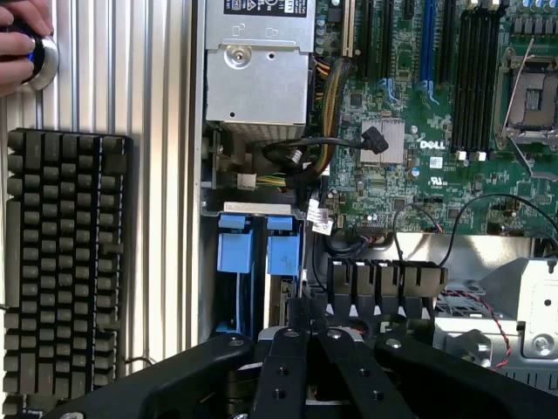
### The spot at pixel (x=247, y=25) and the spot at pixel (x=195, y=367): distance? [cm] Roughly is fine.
About 19 centimeters.

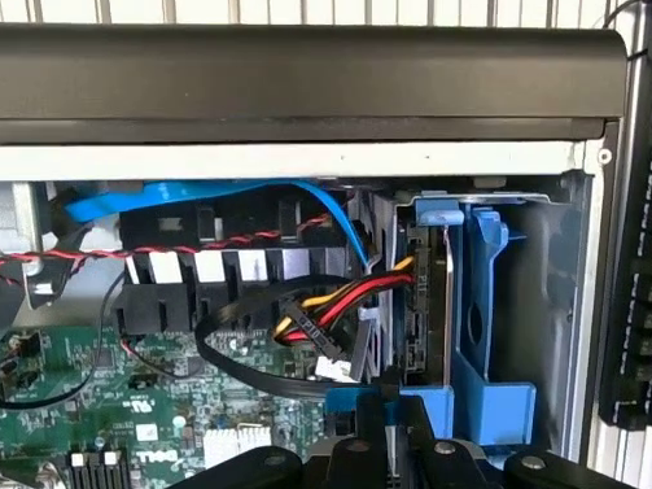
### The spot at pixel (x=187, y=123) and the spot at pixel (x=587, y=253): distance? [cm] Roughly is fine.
About 15 centimeters.

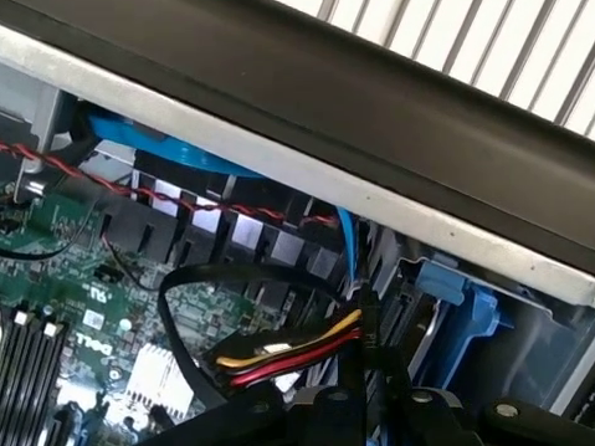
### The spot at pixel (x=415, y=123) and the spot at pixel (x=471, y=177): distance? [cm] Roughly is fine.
About 2 centimeters.

